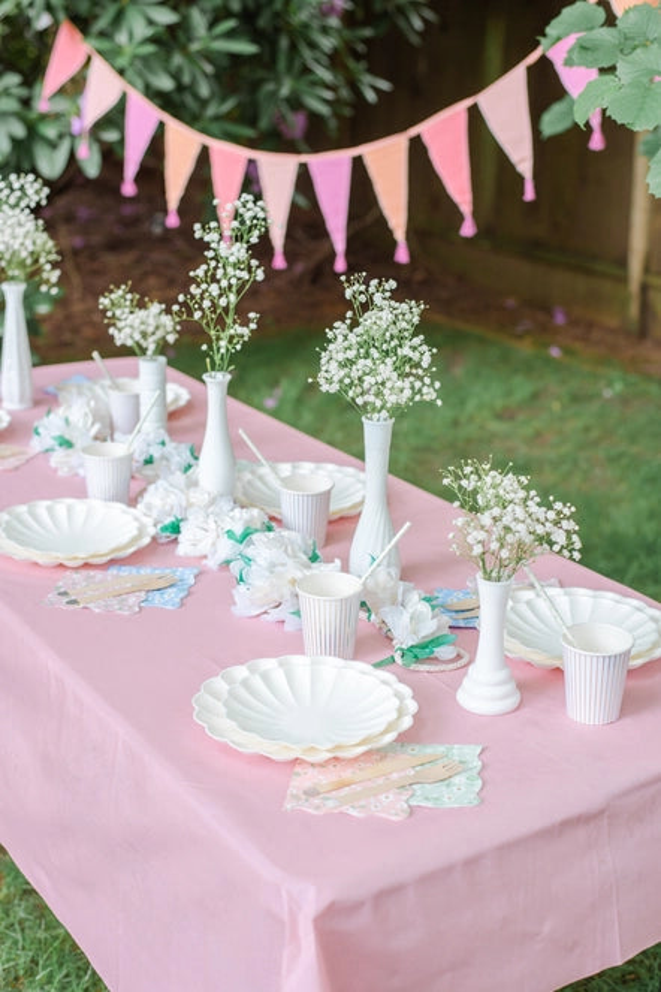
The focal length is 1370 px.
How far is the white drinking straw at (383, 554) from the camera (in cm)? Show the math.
Edges: (410, 523), (360, 584)
Actual span ≈ 10.7 cm
Span in the image = sqrt((410 - 360)^2 + (584 - 523)^2) = 79 px
Depth = focal length * actual span / span in the image = 1370 * 10.7 / 79 = 185.6 cm
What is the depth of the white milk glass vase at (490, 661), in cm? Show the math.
Edges: (508, 581), (485, 715)
Actual span ≈ 16.2 cm
Span in the image = sqrt((508 - 485)^2 + (715 - 581)^2) = 136 px
Depth = focal length * actual span / span in the image = 1370 * 16.2 / 136 = 163.2 cm
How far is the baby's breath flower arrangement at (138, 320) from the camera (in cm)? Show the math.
Edges: (98, 299), (174, 343)
Actual span ≈ 16.6 cm
Span in the image = sqrt((174 - 98)^2 + (343 - 299)^2) = 88 px
Depth = focal length * actual span / span in the image = 1370 * 16.6 / 88 = 258.4 cm
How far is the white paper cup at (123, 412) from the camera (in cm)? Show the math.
Edges: (120, 379), (128, 436)
Actual span ≈ 11.0 cm
Span in the image = sqrt((128 - 120)^2 + (436 - 379)^2) = 58 px
Depth = focal length * actual span / span in the image = 1370 * 11.0 / 58 = 259.8 cm
